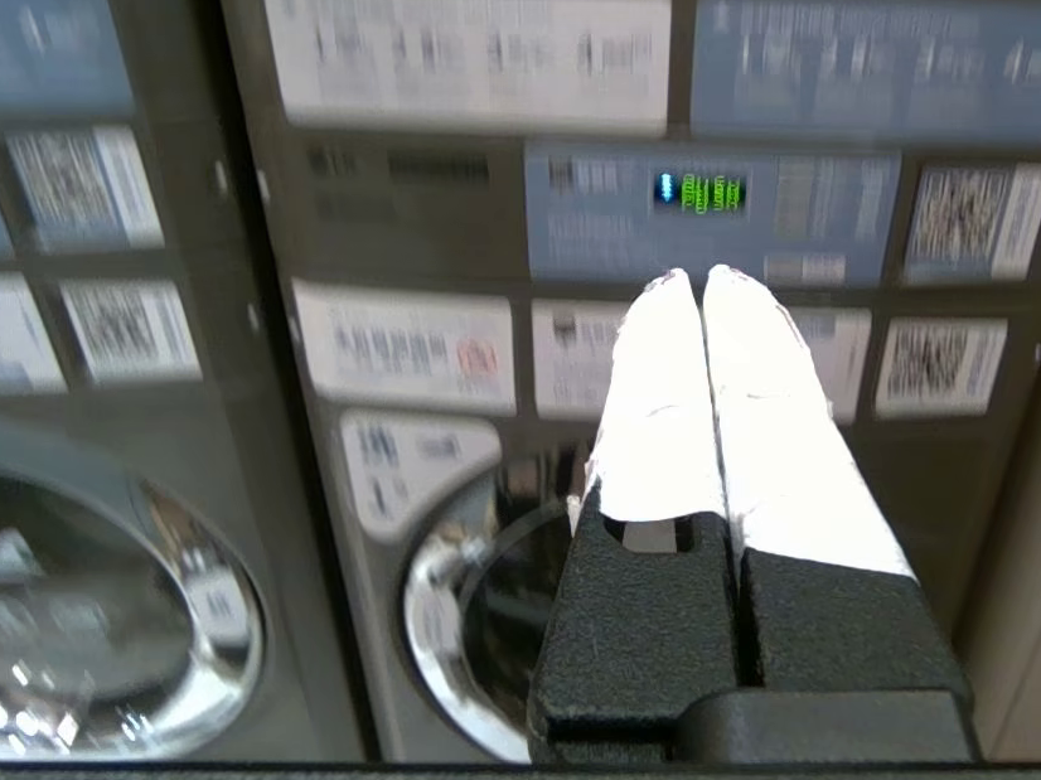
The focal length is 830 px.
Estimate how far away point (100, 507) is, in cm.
82.8
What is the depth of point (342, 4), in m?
0.564
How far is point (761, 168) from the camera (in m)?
0.609
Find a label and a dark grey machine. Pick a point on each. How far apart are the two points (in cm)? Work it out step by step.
Label: at (435, 53), depth ≈ 57.7 cm
Dark grey machine: at (604, 78), depth ≈ 58.0 cm
Offset in the image plane ≈ 11.9 cm
Depth offset = 58.0 - 57.7 = 0.3 cm
Straight-line distance = √(offset in the image plane² + depth offset²) = √(11.9² + 0.3²) = 11.9 cm
